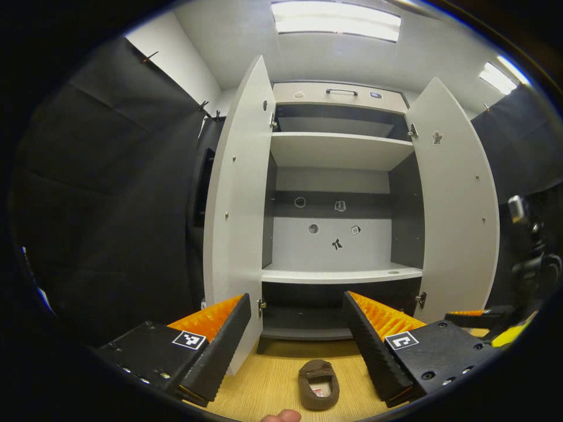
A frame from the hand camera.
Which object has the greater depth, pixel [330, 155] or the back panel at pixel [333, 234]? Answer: The back panel at pixel [333, 234].
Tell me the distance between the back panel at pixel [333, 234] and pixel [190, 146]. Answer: ~105 cm.
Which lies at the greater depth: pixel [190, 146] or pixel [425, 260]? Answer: Pixel [190, 146].
